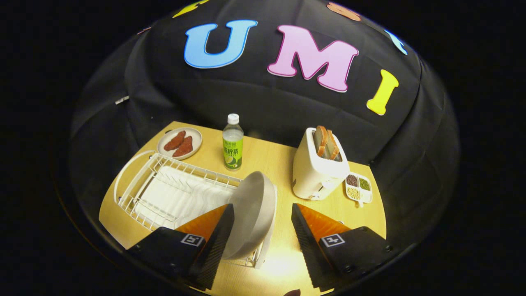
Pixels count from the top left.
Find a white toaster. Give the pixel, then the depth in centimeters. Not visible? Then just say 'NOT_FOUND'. (316, 170), 30.7 cm
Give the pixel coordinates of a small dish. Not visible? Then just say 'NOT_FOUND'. (181, 142)
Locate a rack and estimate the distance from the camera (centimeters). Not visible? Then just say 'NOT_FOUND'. (172, 191), 32.4 cm
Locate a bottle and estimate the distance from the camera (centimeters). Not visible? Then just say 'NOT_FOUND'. (233, 142), 34.9 cm
